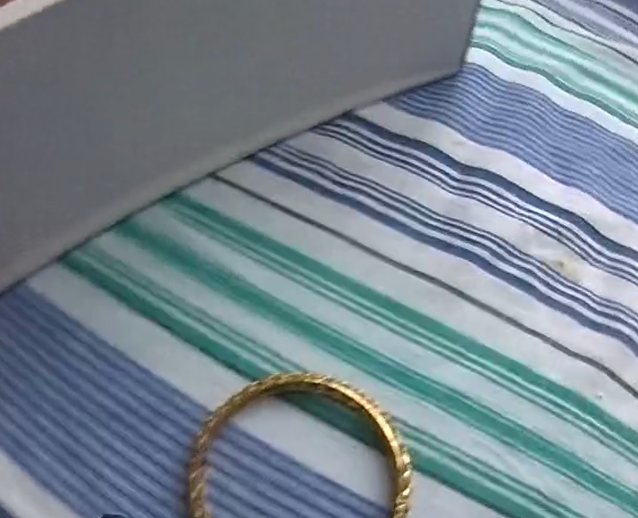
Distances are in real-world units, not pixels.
direct distance the spot at pixel (236,273)–the spot at pixel (254,499):
7.6 centimeters
direct distance the spot at pixel (566,380)–the spot at pixel (522,145):
10.3 centimeters
direct distance the spot at pixel (463,26)–the spot at pixel (382,216):
10.3 centimeters
the spot at pixel (522,145) distance to camera:
22.1 centimeters
depth at the spot at pixel (382,216):
20.1 centimeters
the spot at pixel (219,159) observed depth:
21.4 centimeters
far object the spot at pixel (566,380) vs the spot at pixel (463,26):
the spot at pixel (463,26)
farther target (the spot at pixel (236,273), the spot at pixel (254,499)):
the spot at pixel (236,273)
